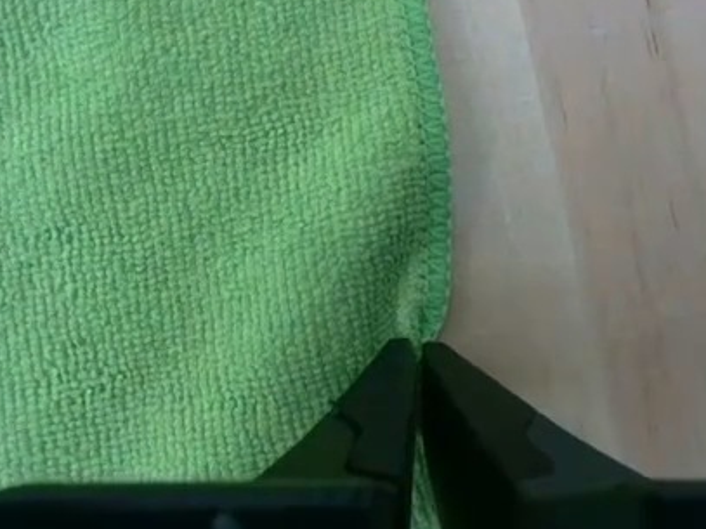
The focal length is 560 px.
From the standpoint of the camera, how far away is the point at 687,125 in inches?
4.02

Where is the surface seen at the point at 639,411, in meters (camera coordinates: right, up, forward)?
(0.054, -0.028, 0.104)

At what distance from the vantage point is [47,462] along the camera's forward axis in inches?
4.16

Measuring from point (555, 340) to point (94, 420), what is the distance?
88 millimetres

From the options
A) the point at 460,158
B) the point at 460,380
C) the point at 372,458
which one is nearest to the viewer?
the point at 372,458

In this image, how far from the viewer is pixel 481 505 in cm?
6.6

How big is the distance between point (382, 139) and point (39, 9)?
0.072 meters

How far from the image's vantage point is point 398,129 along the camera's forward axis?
4.15 inches

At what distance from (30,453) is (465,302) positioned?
87 mm

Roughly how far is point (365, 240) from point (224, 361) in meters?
0.035

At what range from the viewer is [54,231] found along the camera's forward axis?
108 mm

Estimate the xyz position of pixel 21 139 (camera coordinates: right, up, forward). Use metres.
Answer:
(-0.064, 0.024, 0.109)

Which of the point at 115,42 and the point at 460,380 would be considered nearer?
the point at 460,380

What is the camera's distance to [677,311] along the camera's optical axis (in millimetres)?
103

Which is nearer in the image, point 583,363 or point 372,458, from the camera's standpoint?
point 372,458

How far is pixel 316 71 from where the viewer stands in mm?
111

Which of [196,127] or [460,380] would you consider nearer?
[460,380]

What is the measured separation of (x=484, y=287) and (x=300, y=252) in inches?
1.38

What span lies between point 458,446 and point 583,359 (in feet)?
0.137

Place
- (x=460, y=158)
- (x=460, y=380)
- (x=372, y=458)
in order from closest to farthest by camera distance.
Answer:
(x=372, y=458) → (x=460, y=380) → (x=460, y=158)

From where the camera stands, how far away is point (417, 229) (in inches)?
4.17

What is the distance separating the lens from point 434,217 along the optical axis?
0.105 m

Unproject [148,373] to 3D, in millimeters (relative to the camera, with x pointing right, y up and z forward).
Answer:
(-39, -21, 107)
